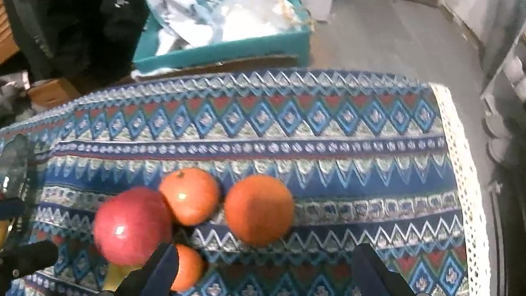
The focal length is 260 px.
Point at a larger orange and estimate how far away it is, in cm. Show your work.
Position in the image: (258, 204)
Endpoints: (230, 229), (288, 190)
Span in pixels = √((288 - 230)² + (229 - 190)²) = 70 px
Actual span ≈ 6.4 cm
Distance from the camera = focal length · actual span / span in pixels = 260 · 6.4 / 70 = 23.8 cm
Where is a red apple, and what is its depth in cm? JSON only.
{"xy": [130, 224], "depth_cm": 17.7}
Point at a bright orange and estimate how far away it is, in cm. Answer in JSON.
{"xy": [192, 193], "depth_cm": 23.2}
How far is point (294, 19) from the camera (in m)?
0.392
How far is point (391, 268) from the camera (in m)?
0.227
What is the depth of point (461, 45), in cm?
90.4
